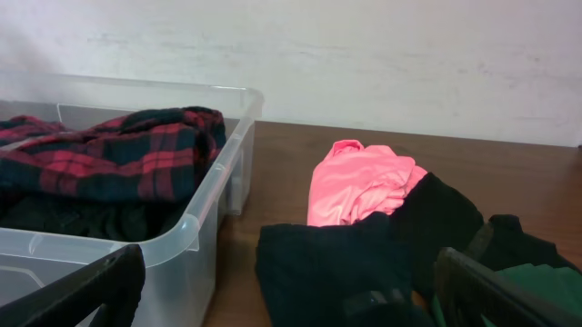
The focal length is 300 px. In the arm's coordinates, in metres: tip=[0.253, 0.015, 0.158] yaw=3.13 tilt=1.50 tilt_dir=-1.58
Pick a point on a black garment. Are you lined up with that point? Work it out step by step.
Black garment: pixel (336, 263)
Spot straight below the gripper: below the picture
Error right in the picture ≈ 0.042 m
Error up in the picture ≈ 0.113 m
Picture right, in the arm's axes = (cos(yaw), sin(yaw)) = (cos(3.13), sin(3.13)) = (-1.000, 0.012)
Picture up, in the arm's axes = (-sin(yaw), cos(yaw)) = (-0.012, -1.000)
Move = error right × picture right + error up × picture up = 0.042 × (-1.000, 0.012) + 0.113 × (-0.012, -1.000) = (-0.043, -0.112) m
Goal = tip + move = (0.253, 0.015) + (-0.043, -0.112) = (0.210, -0.097) m
Length of the move = √((-0.043)² + (-0.112)²) = 0.120 m
Lined up (within 0.02 m)? 0.120 ≥ 0.02, so no
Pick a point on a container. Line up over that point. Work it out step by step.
Container: pixel (218, 95)
Spot straight below the gripper: below the picture
Error right in the picture ≈ -0.089 m
Error up in the picture ≈ 0.299 m
Picture right, in the arm's axes = (cos(yaw), sin(yaw)) = (cos(3.13), sin(3.13)) = (-1.000, 0.012)
Picture up, in the arm's axes = (-sin(yaw), cos(yaw)) = (-0.012, -1.000)
Move = error right × picture right + error up × picture up = -0.089 × (-1.000, 0.012) + 0.299 × (-0.012, -1.000) = (0.085, -0.300) m
Goal = tip + move = (0.253, 0.015) + (0.085, -0.300) = (0.338, -0.285) m
Length of the move = √(0.085² + (-0.300)²) = 0.312 m
Already lined up (within 0.02 m)? 0.312 ≥ 0.02, so no
